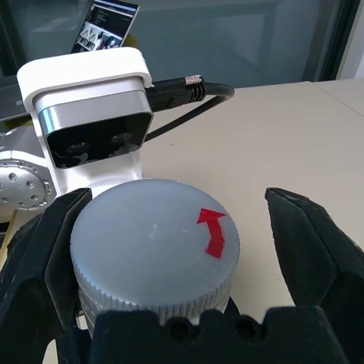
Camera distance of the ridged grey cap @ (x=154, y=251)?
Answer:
0.087m
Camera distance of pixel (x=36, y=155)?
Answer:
0.168m
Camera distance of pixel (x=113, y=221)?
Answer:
0.094m
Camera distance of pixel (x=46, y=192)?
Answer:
0.176m
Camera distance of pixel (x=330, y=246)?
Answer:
0.085m
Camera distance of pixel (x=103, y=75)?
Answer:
0.109m
